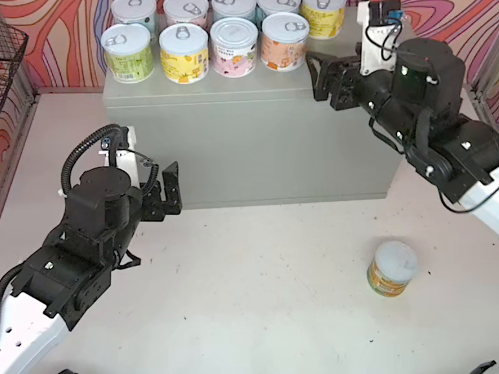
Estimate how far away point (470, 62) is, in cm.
124.0
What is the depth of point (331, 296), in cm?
89.7
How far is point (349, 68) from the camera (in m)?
0.600
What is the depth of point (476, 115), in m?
1.203
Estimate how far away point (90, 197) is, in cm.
52.0
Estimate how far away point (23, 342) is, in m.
0.464
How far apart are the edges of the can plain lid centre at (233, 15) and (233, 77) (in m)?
0.103
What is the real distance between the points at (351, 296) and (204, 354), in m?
0.293
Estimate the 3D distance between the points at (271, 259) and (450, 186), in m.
0.491
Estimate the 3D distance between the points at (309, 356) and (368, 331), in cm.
12.2
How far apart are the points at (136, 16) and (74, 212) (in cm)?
36.6
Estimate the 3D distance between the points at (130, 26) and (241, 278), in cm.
50.7
